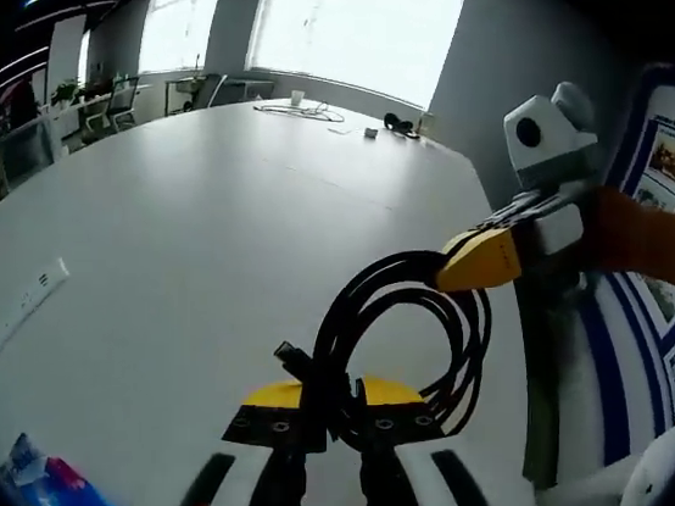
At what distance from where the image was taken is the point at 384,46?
5.042 feet

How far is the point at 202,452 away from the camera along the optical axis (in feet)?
0.416

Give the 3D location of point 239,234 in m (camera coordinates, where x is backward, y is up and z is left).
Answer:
(-0.322, 0.025, 0.129)

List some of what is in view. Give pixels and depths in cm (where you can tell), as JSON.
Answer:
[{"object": "blue packet", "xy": [53, 489]}, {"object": "coiled black cable", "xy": [407, 329]}, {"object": "table", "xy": [180, 256], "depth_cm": 26.6}]

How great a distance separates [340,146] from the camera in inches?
28.83

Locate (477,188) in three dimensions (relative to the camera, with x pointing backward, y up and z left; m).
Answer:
(-0.833, 0.244, -0.514)

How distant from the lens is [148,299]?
0.211 m

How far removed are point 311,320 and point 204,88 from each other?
1.468 meters

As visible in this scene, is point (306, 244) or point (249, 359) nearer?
point (249, 359)

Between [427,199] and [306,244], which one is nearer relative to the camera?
[306,244]

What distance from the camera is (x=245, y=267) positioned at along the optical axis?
0.922 ft

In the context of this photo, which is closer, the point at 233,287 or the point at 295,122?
the point at 233,287

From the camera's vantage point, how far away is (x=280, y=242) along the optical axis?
1.084 ft

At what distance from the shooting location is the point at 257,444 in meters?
0.060

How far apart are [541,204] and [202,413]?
0.277 meters

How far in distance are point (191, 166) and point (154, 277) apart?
0.309 meters

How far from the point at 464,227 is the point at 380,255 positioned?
0.927 ft

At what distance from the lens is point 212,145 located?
0.550m
